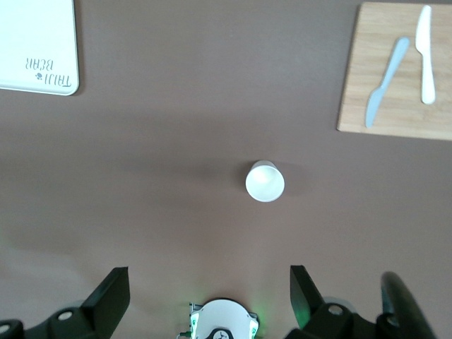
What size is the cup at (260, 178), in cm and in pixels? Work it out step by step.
Physical size ≈ 7.8 cm
Edges: (251, 169), (279, 196)
Apparent size = √((279 − 251)² + (196 − 169)²) = 39 px
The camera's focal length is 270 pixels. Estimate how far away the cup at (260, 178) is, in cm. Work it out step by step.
Distance from the camera = focal length × physical size / apparent size = 270 × 7.8 / 39 = 54.0 cm
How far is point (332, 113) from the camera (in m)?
0.575
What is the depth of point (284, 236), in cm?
67.0
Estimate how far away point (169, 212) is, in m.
0.681
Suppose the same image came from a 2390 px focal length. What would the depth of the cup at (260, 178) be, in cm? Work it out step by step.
Distance from the camera = focal length × physical size / apparent size = 2390 × 7.8 / 39 = 478.0 cm
